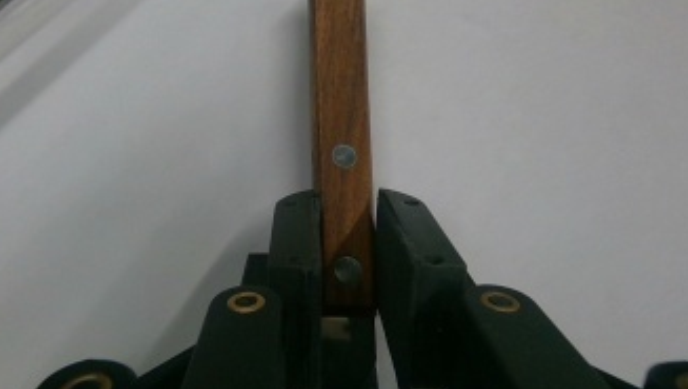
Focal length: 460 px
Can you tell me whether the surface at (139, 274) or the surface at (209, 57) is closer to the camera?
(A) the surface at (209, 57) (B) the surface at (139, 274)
B
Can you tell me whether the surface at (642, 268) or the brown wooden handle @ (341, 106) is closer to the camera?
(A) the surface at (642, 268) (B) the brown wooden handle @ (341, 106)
B
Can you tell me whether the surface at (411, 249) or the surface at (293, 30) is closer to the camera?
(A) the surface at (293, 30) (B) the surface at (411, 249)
B
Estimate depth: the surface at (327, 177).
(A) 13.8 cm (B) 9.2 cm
B
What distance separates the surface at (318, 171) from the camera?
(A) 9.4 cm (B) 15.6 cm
A
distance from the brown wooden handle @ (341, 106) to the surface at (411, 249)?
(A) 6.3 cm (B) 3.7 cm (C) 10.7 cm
B
